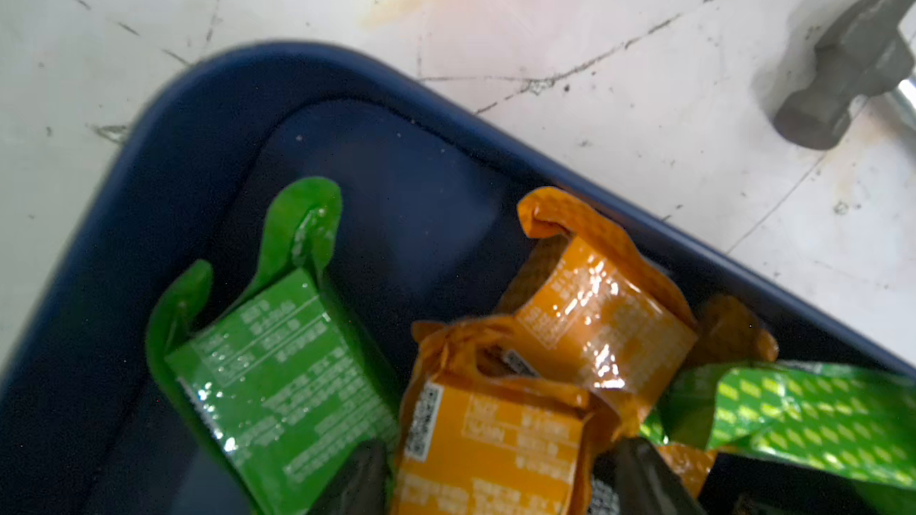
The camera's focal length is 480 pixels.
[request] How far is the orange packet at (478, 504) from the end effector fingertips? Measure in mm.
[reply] 14 mm.
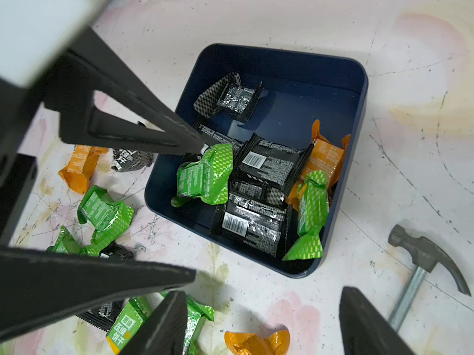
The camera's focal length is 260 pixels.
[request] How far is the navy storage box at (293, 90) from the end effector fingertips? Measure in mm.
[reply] 250 mm.
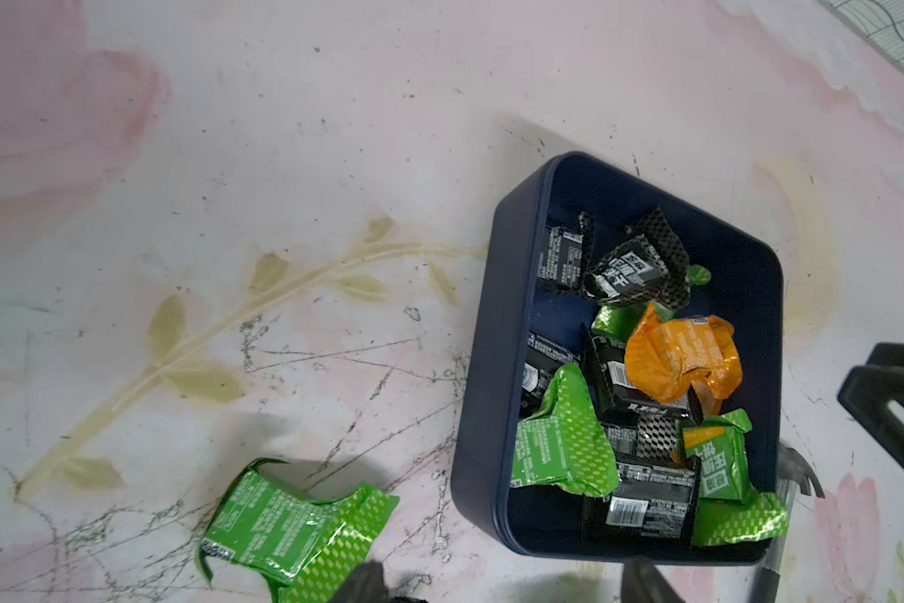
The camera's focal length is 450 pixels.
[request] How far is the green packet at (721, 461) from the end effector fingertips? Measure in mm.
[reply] 229 mm.
